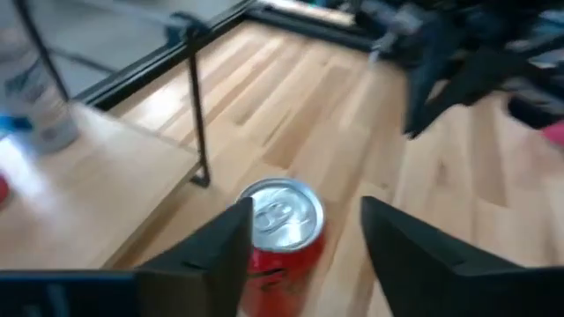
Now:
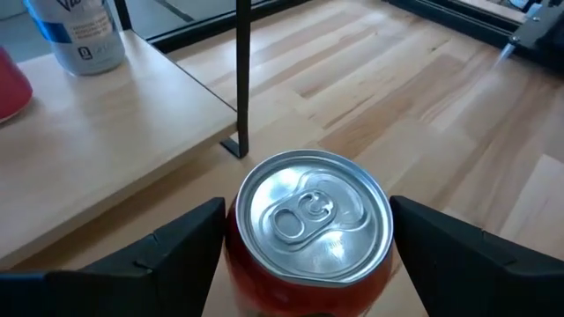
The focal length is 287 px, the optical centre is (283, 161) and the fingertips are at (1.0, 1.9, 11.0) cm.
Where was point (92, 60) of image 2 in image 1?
[54, 139]
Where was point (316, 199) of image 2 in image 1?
[279, 206]
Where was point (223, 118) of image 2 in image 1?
[187, 160]
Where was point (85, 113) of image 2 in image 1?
[61, 187]
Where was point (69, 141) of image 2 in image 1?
[58, 216]
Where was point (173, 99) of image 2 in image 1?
[139, 154]
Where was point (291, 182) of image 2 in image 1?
[263, 198]
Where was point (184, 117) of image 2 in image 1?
[154, 167]
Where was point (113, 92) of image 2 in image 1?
[81, 162]
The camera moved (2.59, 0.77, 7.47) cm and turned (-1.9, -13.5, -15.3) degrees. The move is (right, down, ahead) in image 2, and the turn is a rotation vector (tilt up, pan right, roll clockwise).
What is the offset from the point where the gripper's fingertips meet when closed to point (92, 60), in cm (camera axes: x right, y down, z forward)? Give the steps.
Match in image 1: (54, 139)
Lens distortion: small
With the camera's turn undone = (54, 139) rotated by (1.9, 13.5, 15.3) degrees = (160, 89)
Shift in x = 160 - 92 = 68 px
Pixels from centre = 160 - 283 = -123 px
Depth = (focal length * move right - pixels from centre * move ahead) / shift = (287 * 2.59 - (-123) * 7.47) / 68 = (743.33 - (-918.81)) / 68 = 1662.14 / 68 = 24.4 cm
Right of the camera: about -16.6 cm
Down from the camera: about -8.7 cm
From the fingertips = (right, down, depth) - fingertips = (-16.6, -8.7, 24.4) - (1.0, 1.9, 11.0) = (-17.6, -10.6, 13.4) cm
Would the fingertips close on that exact spot? no
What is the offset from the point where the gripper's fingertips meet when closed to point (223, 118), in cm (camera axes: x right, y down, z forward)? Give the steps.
Match in image 1: (187, 160)
Lens distortion: small
With the camera's turn undone = (187, 160) rotated by (1.9, 13.5, 15.3) degrees = (262, 135)
Shift in x = 262 - 223 = 39 px
Pixels from centre = 262 - 283 = -21 px
Depth = (focal length * move right - pixels from centre * move ahead) / shift = (287 * 2.59 - (-21) * 7.47) / 39 = (743.33 - (-156.87)) / 39 = 900.2 / 39 = 23.1 cm
Right of the camera = (x - centre x) * depth / focal length = (223 - 283) * 23.1 / 287 = -4.8 cm
Down from the camera = (y - centre y) * depth / focal length = (118 - 161) * 23.1 / 287 = -3.5 cm
From the fingertips = (right, down, depth) - fingertips = (-4.8, -3.5, 23.1) - (1.0, 1.9, 11.0) = (-5.8, -5.4, 12.1) cm
Would the fingertips close on that exact spot? no
